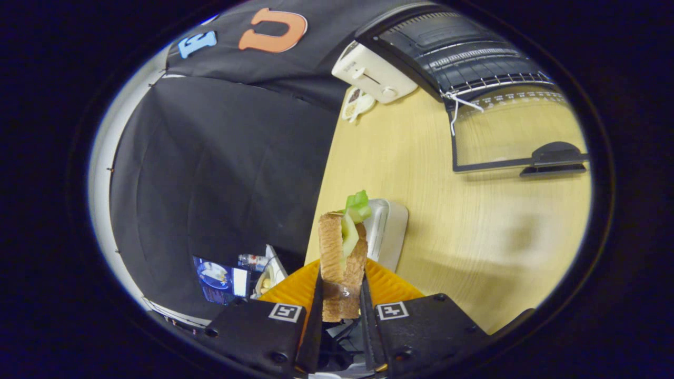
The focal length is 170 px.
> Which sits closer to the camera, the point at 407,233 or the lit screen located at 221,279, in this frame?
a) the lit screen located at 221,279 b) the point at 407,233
b
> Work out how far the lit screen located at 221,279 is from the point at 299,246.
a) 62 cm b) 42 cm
a
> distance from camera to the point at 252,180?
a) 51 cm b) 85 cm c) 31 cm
b
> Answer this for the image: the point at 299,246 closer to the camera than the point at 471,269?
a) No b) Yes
a
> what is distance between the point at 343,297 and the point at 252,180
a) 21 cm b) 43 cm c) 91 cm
c
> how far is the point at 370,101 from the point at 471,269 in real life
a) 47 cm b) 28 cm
a
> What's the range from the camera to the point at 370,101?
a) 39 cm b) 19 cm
a
